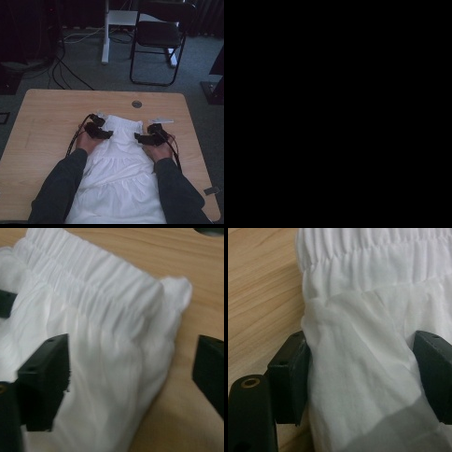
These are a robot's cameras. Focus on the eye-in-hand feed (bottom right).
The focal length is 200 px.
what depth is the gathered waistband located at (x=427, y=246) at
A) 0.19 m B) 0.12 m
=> B) 0.12 m
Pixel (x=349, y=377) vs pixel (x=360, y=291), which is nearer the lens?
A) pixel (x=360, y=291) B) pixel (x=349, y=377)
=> B) pixel (x=349, y=377)
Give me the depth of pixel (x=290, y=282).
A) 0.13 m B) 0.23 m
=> A) 0.13 m
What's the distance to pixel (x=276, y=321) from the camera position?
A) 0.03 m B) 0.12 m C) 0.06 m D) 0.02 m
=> B) 0.12 m
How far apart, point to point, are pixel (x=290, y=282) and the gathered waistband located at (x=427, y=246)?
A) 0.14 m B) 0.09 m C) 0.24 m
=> B) 0.09 m
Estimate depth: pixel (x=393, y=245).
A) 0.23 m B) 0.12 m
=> B) 0.12 m
